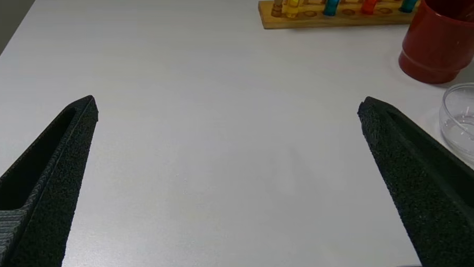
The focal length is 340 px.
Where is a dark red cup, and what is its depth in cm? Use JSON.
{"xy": [443, 40], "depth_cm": 37.9}
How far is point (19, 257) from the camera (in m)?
0.070
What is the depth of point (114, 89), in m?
0.432
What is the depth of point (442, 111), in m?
0.383
